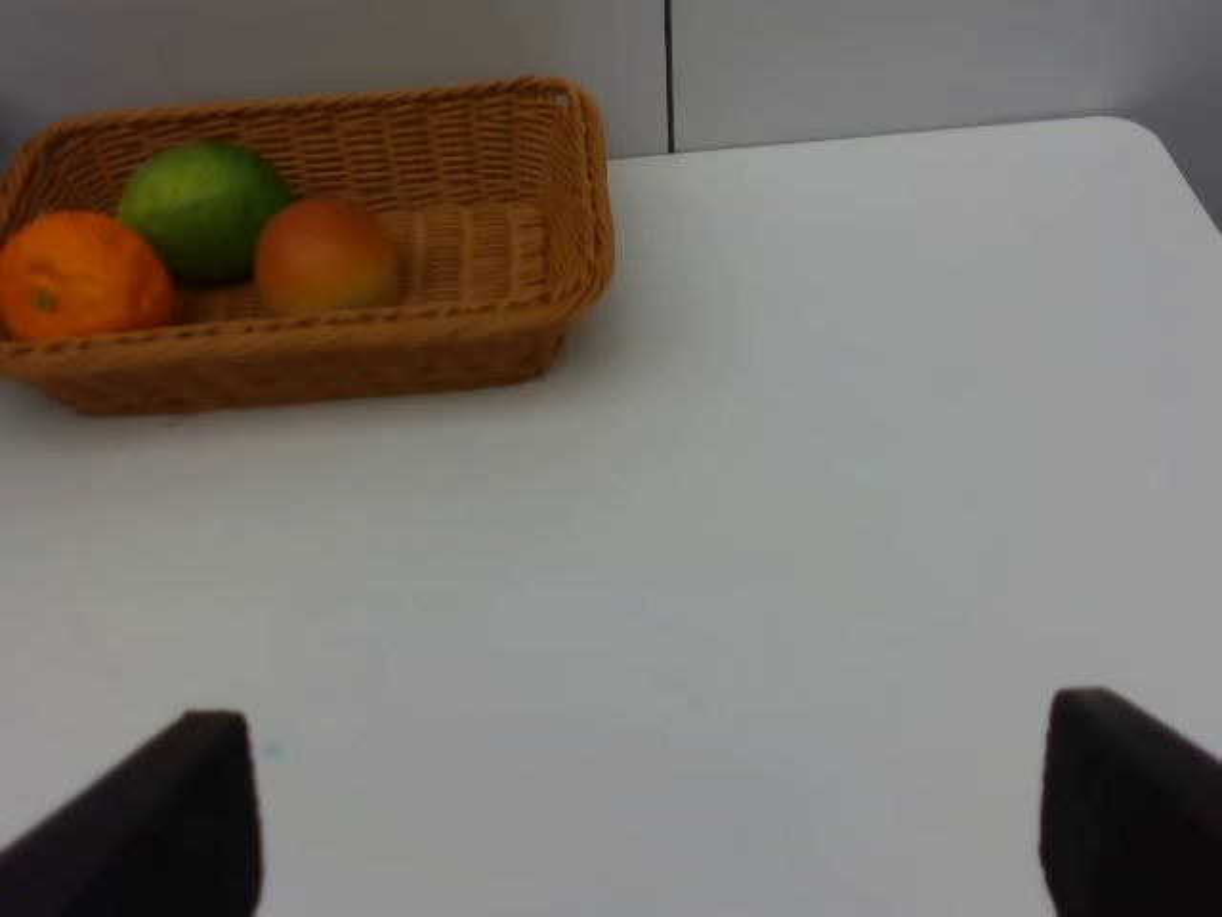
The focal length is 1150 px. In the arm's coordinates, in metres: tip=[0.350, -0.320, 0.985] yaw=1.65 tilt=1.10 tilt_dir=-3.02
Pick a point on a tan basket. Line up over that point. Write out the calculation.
Tan basket: pixel (327, 352)
Where the gripper would land: below the image
Error right in the image ≈ -0.136 m
Error up in the image ≈ 0.287 m
Image right, in the arm's axes = (cos(yaw), sin(yaw)) = (cos(1.65), sin(1.65)) = (-0.079, 0.997)
Image up, in the arm's axes = (-sin(yaw), cos(yaw)) = (-0.997, -0.079)
Move = error right * image right + error up * image up = -0.136 * (-0.079, 0.997) + 0.287 * (-0.997, -0.079) = (-0.275, -0.158) m
New position = tip + move = (0.350, -0.320) + (-0.275, -0.158) = (0.075, -0.478) m
Distance to move = sqrt((-0.275)^2 + (-0.158)^2) = 0.317 m
Lined up to begin with (within 0.02 m)? 0.317 >= 0.02, so no
